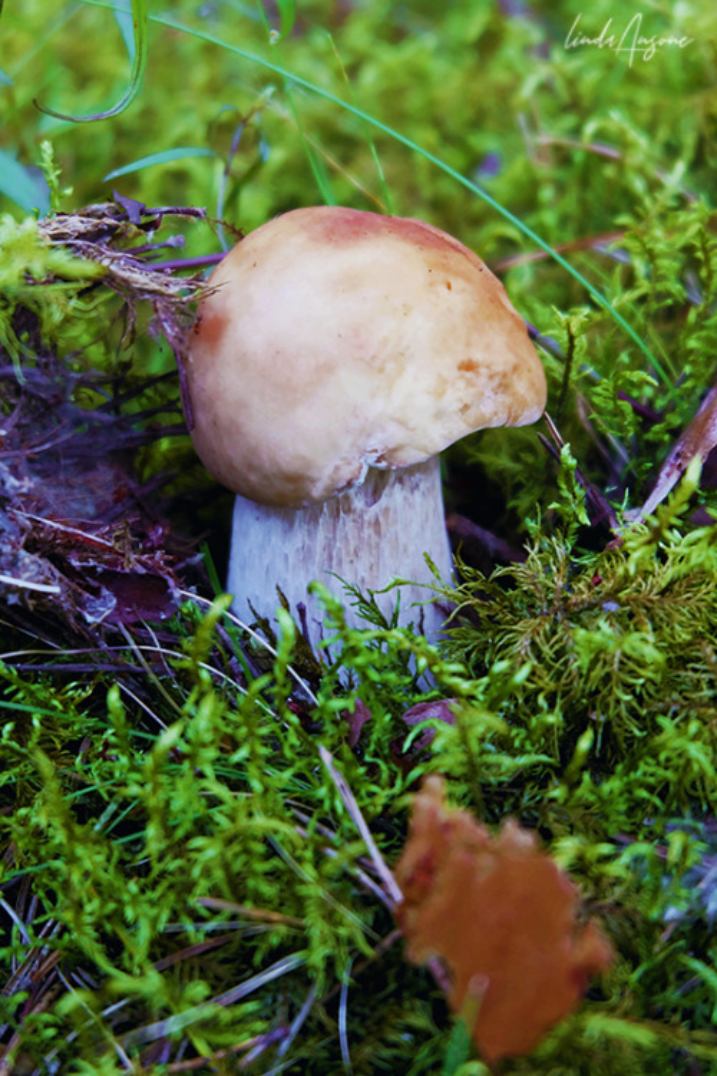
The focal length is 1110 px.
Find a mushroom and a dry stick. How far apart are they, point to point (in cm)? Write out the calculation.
Mushroom: at (350, 400), depth ≈ 20.6 cm
Dry stick: at (362, 827), depth ≈ 18.5 cm
Difference in the image plane ≈ 7.3 cm
Depth difference = 20.6 - 18.5 = 2.1 cm
Total distance = sqrt(difference in the image plane^2 + depth difference^2) = sqrt(7.3^2 + 2.1^2) = 7.6 cm
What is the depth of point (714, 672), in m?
0.196
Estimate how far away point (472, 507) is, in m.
0.276
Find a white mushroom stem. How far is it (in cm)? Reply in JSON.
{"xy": [346, 548], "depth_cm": 23.5}
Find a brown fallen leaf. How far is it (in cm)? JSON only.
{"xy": [495, 923], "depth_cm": 15.3}
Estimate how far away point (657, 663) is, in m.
0.195
